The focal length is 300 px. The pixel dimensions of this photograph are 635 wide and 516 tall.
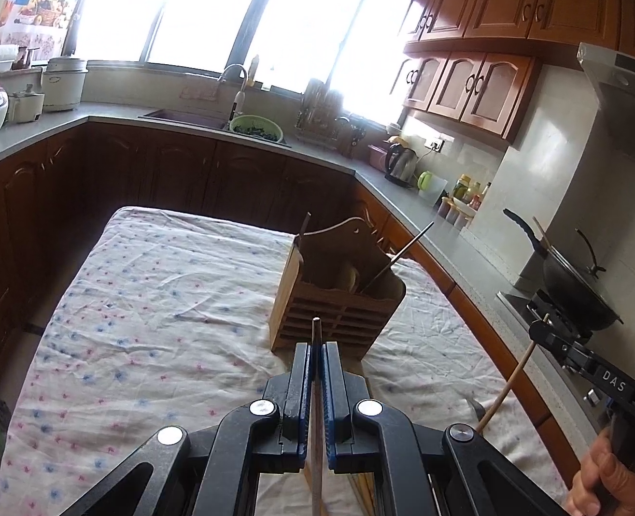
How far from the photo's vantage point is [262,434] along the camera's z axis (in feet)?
0.22

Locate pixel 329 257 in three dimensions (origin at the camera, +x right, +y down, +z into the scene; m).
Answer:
(0.015, -0.001, 0.389)

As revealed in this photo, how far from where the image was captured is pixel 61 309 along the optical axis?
286 mm

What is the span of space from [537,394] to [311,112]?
176.4 centimetres

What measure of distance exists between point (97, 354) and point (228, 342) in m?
0.17

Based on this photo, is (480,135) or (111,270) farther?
(480,135)

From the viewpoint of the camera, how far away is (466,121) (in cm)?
115.8

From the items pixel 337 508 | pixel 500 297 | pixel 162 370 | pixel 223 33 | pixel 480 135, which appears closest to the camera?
pixel 337 508

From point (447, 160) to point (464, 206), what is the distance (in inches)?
23.69

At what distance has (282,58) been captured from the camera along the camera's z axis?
68.58 inches

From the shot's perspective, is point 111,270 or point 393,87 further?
point 393,87

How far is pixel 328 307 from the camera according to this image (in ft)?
1.19

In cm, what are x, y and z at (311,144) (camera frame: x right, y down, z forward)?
(-3.7, -69.9, 174.1)

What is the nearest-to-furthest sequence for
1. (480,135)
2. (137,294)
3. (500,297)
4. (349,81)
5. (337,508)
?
1. (337,508)
2. (137,294)
3. (500,297)
4. (480,135)
5. (349,81)

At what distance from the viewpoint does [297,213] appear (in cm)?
157.9

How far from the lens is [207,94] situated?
159.3 centimetres

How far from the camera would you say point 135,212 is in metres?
0.55

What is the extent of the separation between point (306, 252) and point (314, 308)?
0.07m

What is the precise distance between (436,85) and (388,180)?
0.64 metres

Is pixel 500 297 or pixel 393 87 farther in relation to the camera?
pixel 393 87

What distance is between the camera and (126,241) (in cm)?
46.3

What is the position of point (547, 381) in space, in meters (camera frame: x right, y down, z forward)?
(0.489, 0.251, 0.450)

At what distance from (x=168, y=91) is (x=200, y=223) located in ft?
5.02
